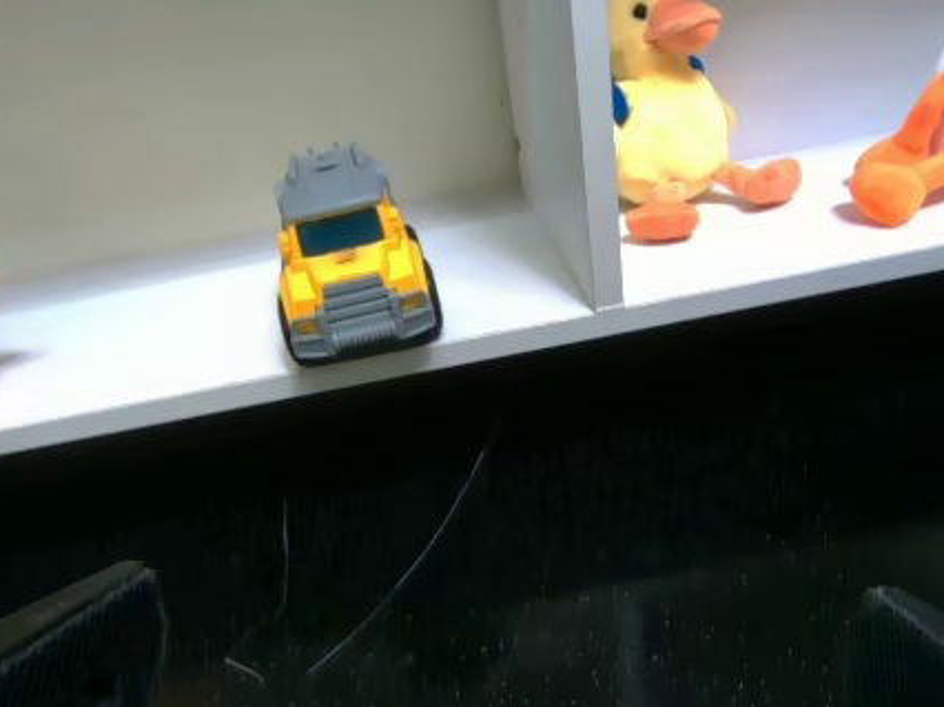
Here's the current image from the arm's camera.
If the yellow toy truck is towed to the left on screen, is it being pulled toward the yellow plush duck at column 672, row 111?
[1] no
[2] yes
[1] no

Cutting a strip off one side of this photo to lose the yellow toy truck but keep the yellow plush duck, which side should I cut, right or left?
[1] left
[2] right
[1] left

